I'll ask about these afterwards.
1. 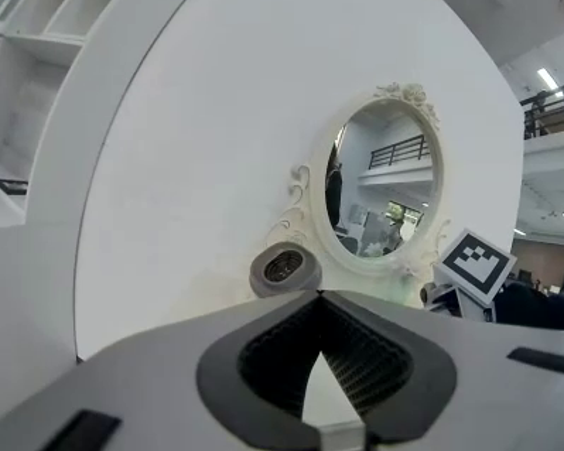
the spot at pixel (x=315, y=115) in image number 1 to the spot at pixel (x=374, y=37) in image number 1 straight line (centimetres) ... 44.5
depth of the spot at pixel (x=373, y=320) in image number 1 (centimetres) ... 7.8
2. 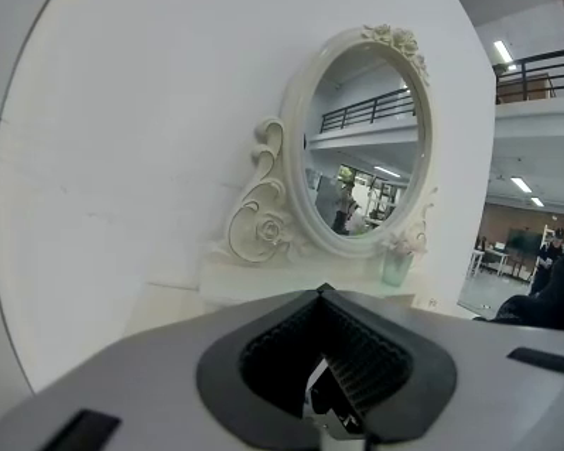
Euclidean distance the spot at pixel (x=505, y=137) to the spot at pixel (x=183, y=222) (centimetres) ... 346.6
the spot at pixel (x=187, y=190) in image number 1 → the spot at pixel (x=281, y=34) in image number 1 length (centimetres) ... 63.1
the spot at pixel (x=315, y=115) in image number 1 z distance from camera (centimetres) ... 62.7
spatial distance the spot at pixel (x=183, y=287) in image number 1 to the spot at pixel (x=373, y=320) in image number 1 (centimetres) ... 72.8
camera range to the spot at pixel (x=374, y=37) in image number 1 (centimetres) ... 57.6
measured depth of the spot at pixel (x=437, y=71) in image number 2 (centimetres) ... 51.8
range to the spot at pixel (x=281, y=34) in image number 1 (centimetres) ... 58.2
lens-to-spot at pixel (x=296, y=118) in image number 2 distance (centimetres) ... 41.1
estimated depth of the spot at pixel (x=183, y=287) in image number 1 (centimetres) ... 69.1
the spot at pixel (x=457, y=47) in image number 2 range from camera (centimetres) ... 52.3
